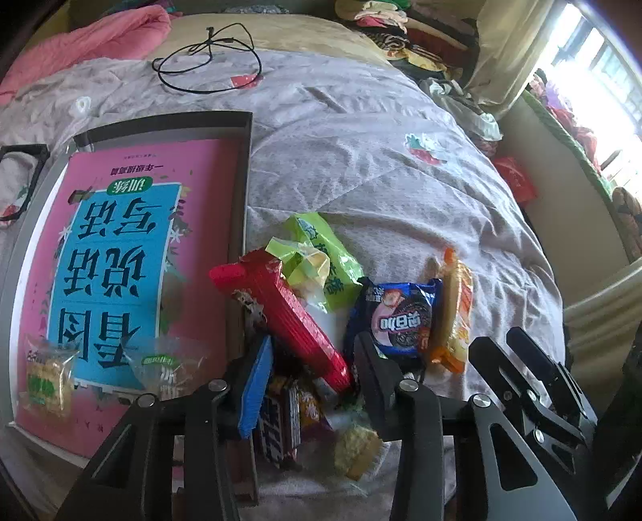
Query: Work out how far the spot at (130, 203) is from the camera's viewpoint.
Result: approx. 16.0 centimeters
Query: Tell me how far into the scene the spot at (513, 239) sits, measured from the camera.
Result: approx. 25.1 centimeters
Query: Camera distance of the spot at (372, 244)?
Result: approx. 18.9 centimeters
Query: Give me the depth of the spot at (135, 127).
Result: approx. 17.1 centimeters
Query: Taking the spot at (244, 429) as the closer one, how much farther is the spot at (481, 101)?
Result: approx. 91.9 centimeters
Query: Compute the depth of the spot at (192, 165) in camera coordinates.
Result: approx. 18.8 centimeters
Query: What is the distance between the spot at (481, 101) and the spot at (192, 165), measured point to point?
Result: approx. 169.0 centimeters
